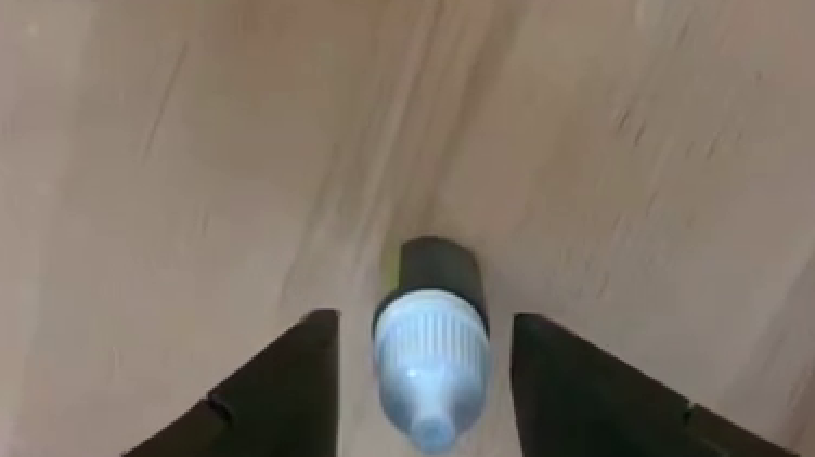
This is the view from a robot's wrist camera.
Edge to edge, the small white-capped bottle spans 1.6 centimeters.
